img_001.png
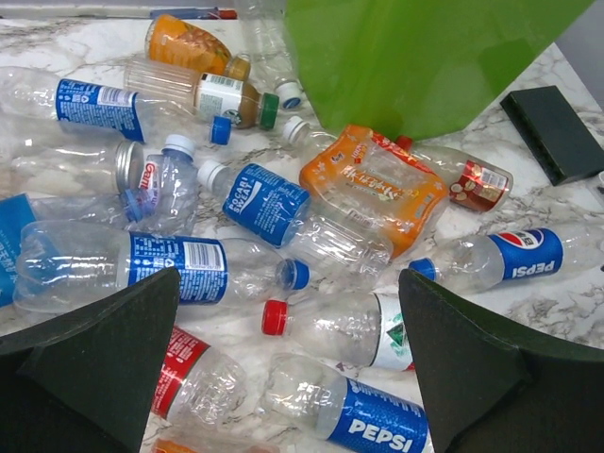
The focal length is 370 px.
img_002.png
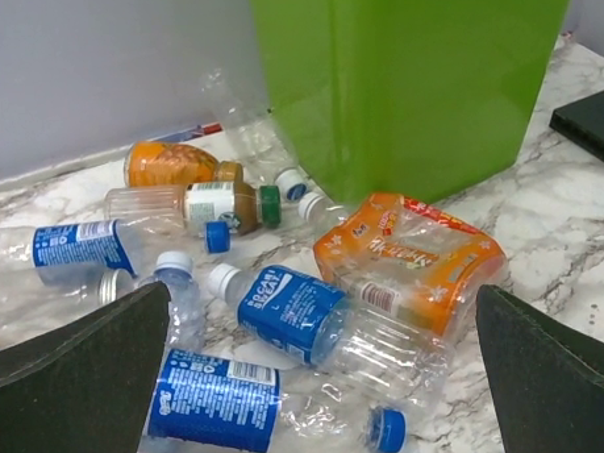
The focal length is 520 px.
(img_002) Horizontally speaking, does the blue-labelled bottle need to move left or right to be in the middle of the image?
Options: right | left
left
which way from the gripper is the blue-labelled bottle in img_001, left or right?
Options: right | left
left
